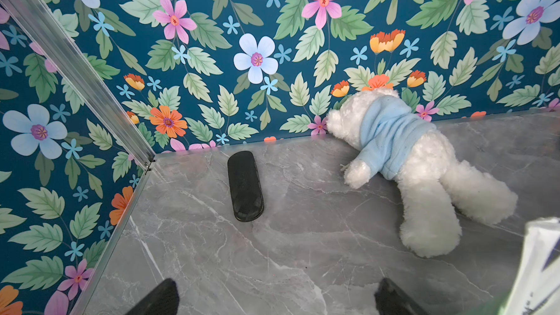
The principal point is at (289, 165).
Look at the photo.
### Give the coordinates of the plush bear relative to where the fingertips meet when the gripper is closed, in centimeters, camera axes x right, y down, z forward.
(19.4, -8.4, 24.0)

